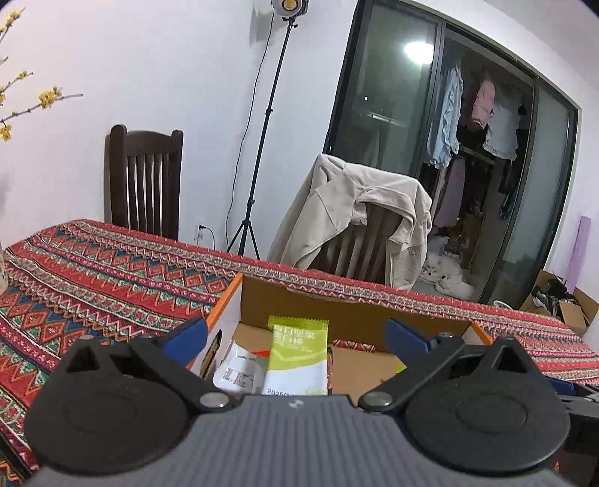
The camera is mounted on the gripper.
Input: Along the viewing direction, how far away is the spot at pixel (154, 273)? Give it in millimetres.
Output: 404 mm
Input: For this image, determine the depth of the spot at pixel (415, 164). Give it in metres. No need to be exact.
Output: 1.75 m
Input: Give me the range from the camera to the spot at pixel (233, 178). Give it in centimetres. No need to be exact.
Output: 161 cm
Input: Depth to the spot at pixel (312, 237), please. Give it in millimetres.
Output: 1021 mm
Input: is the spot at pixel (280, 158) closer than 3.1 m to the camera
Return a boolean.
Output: true
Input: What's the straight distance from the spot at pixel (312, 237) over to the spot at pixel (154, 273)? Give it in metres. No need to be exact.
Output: 0.68 m
